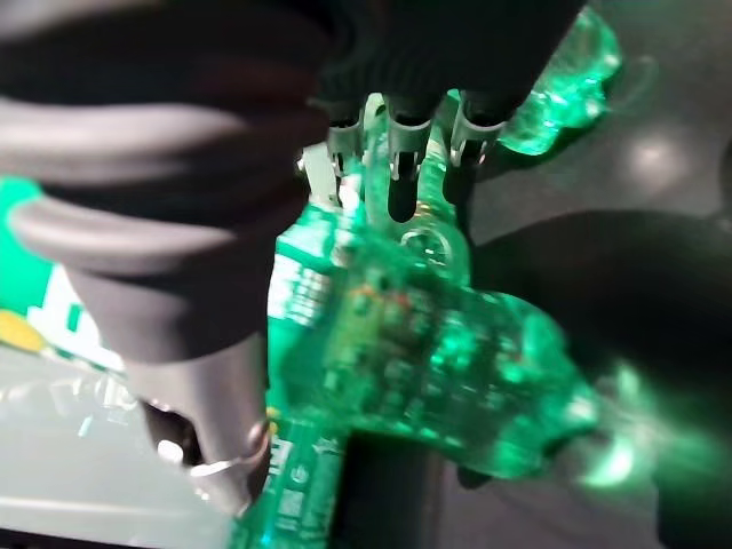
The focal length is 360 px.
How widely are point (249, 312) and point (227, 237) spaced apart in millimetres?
18

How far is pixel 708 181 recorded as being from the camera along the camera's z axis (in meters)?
0.141

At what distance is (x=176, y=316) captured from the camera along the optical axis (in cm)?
5.9

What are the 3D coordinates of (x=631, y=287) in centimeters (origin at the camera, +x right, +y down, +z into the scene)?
(11.5, -0.2, 14.7)

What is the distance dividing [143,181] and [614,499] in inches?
7.09

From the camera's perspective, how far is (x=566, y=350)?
5.96 inches

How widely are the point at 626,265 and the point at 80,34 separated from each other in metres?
0.182

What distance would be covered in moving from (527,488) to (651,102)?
0.173m

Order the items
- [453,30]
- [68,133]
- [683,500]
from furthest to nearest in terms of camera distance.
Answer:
[683,500]
[453,30]
[68,133]

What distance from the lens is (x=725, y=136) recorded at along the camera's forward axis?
140mm

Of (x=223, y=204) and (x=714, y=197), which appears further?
(x=714, y=197)

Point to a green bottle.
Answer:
(435, 342)

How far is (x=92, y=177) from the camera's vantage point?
0.044 meters

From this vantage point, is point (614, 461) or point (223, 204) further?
point (614, 461)

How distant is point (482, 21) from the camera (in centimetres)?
6.5

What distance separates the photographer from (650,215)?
149 mm

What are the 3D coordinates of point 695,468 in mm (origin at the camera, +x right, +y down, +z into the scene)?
(123, 63, 126)

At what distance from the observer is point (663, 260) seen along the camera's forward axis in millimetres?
144
